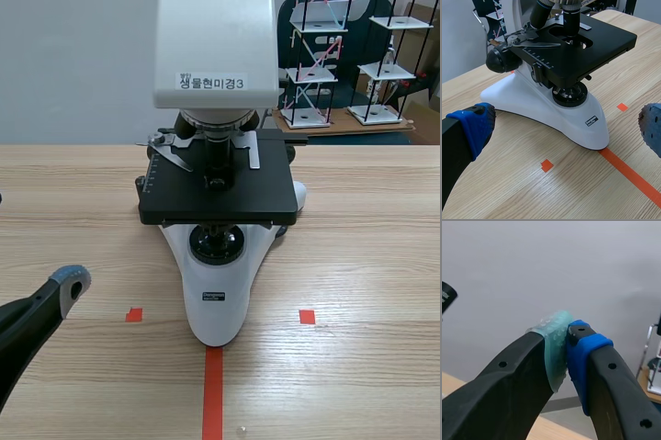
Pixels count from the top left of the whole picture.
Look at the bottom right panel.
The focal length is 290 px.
For this image, is the camera closer to the point at (645, 252) or not, when compared with the point at (564, 418)?
1) No
2) Yes
=> 2) Yes
Measure the point at (504, 293) to the point at (645, 252), straight line.
1) 632 millimeters
2) 369 millimeters
3) 125 millimeters
4) 215 millimeters
=> 1) 632 millimeters
I'm wondering how far the point at (538, 297) is from the point at (499, 248).
1) 259 millimeters
2) 491 millimeters
=> 1) 259 millimeters
Could you estimate how far the point at (538, 297) is from the camera?
1) 2231 millimeters
2) 4011 millimeters
3) 1242 millimeters
=> 3) 1242 millimeters
depth from camera for the point at (524, 267)
1) 4201 millimeters
2) 2202 millimeters
3) 1154 millimeters
=> 3) 1154 millimeters
Where along the depth axis is the point at (461, 269), counting from the camera?
1) 598 millimeters
2) 1103 millimeters
=> 2) 1103 millimeters
Tell me the distance from the camera to the point at (499, 248).
1) 2233 millimeters
2) 1096 millimeters
=> 2) 1096 millimeters
Are the camera and the point at (504, 293) more than 2000 millimeters apart?
1) Yes
2) No
=> 2) No
